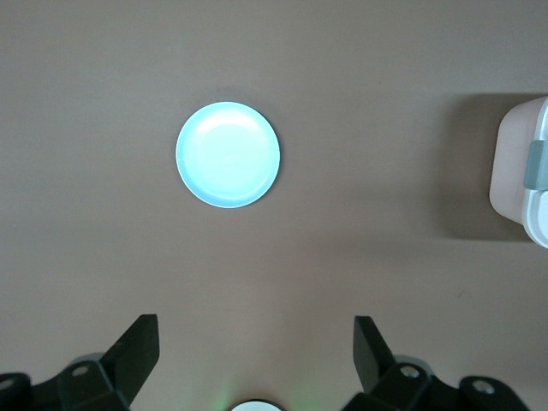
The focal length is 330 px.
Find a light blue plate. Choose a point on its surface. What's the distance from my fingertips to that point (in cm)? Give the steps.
Where the fingertips would meet: pixel (255, 334), depth ≈ 16.4 cm
Light blue plate: pixel (227, 150), depth ≈ 59.5 cm
Ahead = object depth − fingertip depth = 59.5 − 16.4 = 43.1 cm
Right of the fingertips ≈ -7.8 cm
Down from the fingertips ≈ -16.8 cm
Distance = √(ahead² + right² + down²) = √(43.1² + (-7.8)² + (-16.8)²) = 46.9 cm
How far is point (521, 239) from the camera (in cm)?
60.4
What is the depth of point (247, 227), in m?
0.628
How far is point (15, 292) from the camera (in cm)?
68.3
